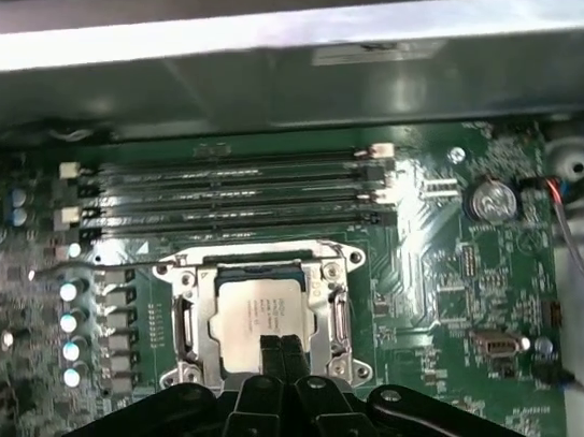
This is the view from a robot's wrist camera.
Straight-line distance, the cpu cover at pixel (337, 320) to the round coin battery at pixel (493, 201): 3.7 inches.
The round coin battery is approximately 0.9 inches in width.
